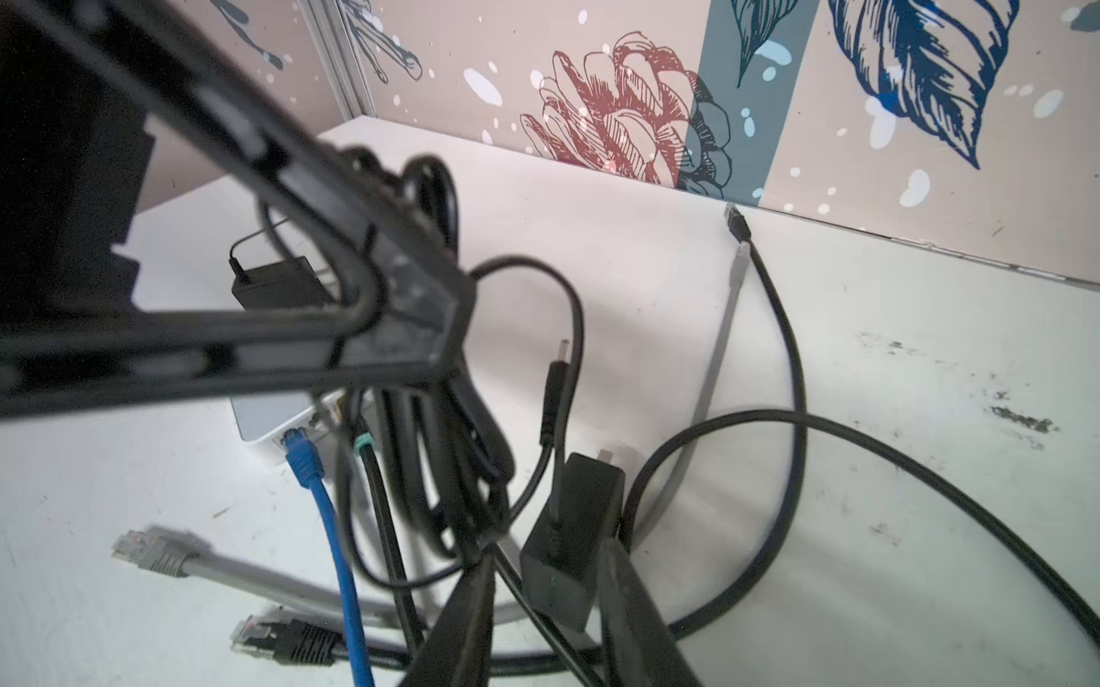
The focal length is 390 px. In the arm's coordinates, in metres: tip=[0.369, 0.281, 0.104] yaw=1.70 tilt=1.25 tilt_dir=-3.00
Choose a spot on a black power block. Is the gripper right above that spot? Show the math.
Black power block: pixel (568, 536)
Spot straight below the gripper: (552, 628)
Gap right in the image: about 0.008 m
Gap up in the image: about 0.020 m
Image right, in the arm's axes = (cos(yaw), sin(yaw)) = (cos(1.70), sin(1.70)) = (-0.129, 0.992)
Image up, in the arm's axes = (-sin(yaw), cos(yaw)) = (-0.992, -0.129)
Move = gap right * image right + gap up * image up = 0.008 * (-0.129, 0.992) + 0.020 * (-0.992, -0.129) = (-0.021, 0.005) m
Goal = tip + move = (0.369, 0.281) + (-0.021, 0.005) = (0.348, 0.286) m
Length of the move = sqrt((-0.021)^2 + 0.005^2) = 0.022 m
Lined up (within 0.02 m)? 0.022 >= 0.02, so no
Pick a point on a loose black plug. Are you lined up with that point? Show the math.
Loose black plug: pixel (280, 642)
Spot straight below the gripper: (552, 628)
Gap right in the image: about -0.114 m
Gap up in the image: about 0.000 m
Image right, in the arm's axes = (cos(yaw), sin(yaw)) = (cos(1.70), sin(1.70)) = (-0.129, 0.992)
Image up, in the arm's axes = (-sin(yaw), cos(yaw)) = (-0.992, -0.129)
Move = gap right * image right + gap up * image up = -0.114 * (-0.129, 0.992) + 0.000 * (-0.992, -0.129) = (0.015, -0.113) m
Goal = tip + move = (0.369, 0.281) + (0.015, -0.113) = (0.384, 0.168) m
Length of the move = sqrt(0.015^2 + (-0.113)^2) = 0.114 m
Lined up (within 0.02 m)? 0.114 >= 0.02, so no
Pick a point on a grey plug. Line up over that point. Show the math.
Grey plug: pixel (152, 549)
Spot straight below the gripper: (552, 628)
Gap right in the image: about -0.198 m
Gap up in the image: about 0.037 m
Image right, in the arm's axes = (cos(yaw), sin(yaw)) = (cos(1.70), sin(1.70)) = (-0.129, 0.992)
Image up, in the arm's axes = (-sin(yaw), cos(yaw)) = (-0.992, -0.129)
Move = gap right * image right + gap up * image up = -0.198 * (-0.129, 0.992) + 0.037 * (-0.992, -0.129) = (-0.011, -0.201) m
Goal = tip + move = (0.369, 0.281) + (-0.011, -0.201) = (0.358, 0.080) m
Length of the move = sqrt((-0.011)^2 + (-0.201)^2) = 0.201 m
Lined up to begin with (within 0.02 m)? 0.201 >= 0.02, so no
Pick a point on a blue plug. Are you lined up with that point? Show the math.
Blue plug: pixel (300, 455)
Spot straight below the gripper: (552, 628)
Gap right in the image: about -0.133 m
Gap up in the image: about 0.075 m
Image right, in the arm's axes = (cos(yaw), sin(yaw)) = (cos(1.70), sin(1.70)) = (-0.129, 0.992)
Image up, in the arm's axes = (-sin(yaw), cos(yaw)) = (-0.992, -0.129)
Move = gap right * image right + gap up * image up = -0.133 * (-0.129, 0.992) + 0.075 * (-0.992, -0.129) = (-0.057, -0.142) m
Goal = tip + move = (0.369, 0.281) + (-0.057, -0.142) = (0.312, 0.139) m
Length of the move = sqrt((-0.057)^2 + (-0.142)^2) = 0.153 m
Lined up (within 0.02 m)? 0.153 >= 0.02, so no
